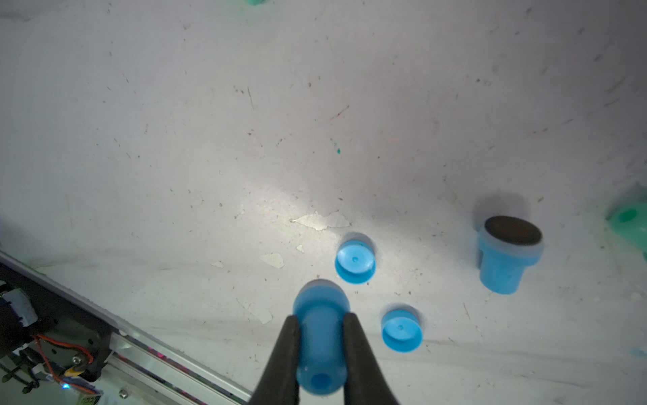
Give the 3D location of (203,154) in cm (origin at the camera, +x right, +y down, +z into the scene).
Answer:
(-7.9, -2.7, 15.4)

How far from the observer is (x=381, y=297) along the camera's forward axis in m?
0.156

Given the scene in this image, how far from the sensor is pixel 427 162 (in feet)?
0.428

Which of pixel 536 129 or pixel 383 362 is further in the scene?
pixel 383 362

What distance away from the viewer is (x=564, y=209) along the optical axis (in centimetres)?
12.4

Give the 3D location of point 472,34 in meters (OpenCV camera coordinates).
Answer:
(0.076, -0.075, 0.112)

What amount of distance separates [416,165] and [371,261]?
6.2 centimetres

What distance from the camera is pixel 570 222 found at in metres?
0.125

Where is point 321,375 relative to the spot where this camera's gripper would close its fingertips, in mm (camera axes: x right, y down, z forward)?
(0, 3, -21)

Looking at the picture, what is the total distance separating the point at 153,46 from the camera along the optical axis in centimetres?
14.3

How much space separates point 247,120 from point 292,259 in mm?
92

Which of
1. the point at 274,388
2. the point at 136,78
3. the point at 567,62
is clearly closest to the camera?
the point at 274,388

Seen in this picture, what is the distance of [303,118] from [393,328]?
145 millimetres

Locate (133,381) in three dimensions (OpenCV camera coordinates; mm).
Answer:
(-191, 177, 233)

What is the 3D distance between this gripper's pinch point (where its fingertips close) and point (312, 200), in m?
0.072

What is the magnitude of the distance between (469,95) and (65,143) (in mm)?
280

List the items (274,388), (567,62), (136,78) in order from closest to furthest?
(274,388) → (567,62) → (136,78)

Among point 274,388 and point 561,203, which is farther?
point 561,203

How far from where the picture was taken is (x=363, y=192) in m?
0.141

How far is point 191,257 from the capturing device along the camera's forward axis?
177 millimetres

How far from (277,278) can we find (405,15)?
0.169 m

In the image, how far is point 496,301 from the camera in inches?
5.61

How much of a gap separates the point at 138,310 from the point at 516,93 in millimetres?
313

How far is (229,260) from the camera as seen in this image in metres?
0.171

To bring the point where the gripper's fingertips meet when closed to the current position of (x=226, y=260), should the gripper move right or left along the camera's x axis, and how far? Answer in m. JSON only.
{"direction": "left", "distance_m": 0.071}

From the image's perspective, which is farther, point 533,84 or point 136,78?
point 136,78

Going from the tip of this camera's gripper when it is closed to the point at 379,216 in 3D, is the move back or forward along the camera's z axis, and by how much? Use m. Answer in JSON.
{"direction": "forward", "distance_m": 0.048}
